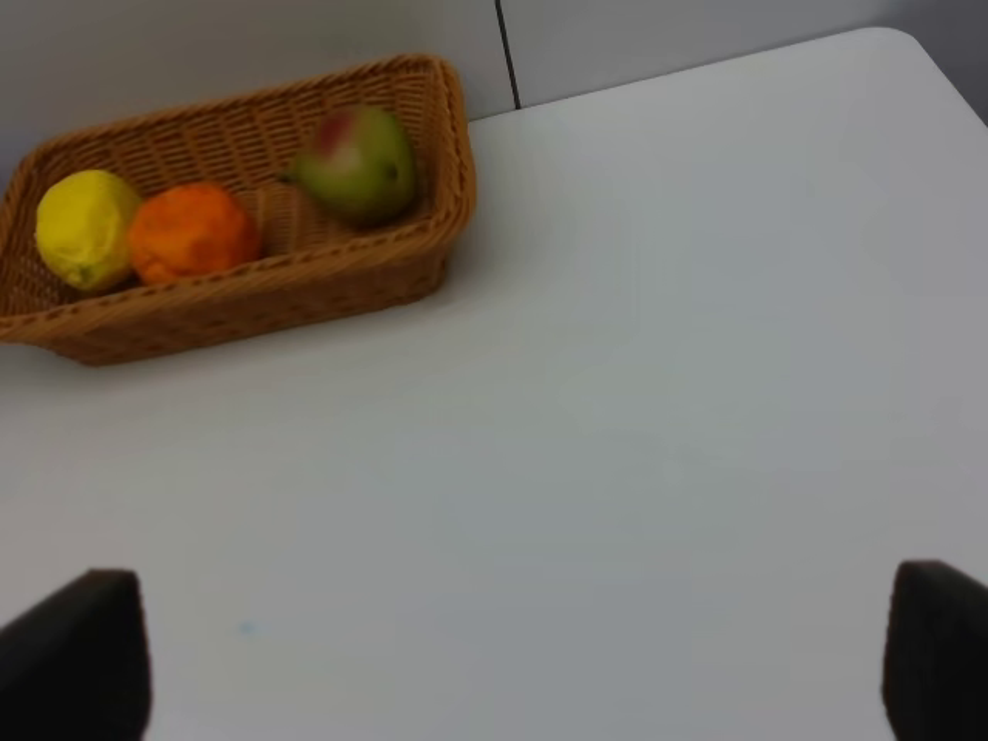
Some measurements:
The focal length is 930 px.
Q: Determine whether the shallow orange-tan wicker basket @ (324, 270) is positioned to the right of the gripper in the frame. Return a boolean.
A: false
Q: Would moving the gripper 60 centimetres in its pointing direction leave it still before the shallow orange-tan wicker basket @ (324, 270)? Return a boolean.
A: false
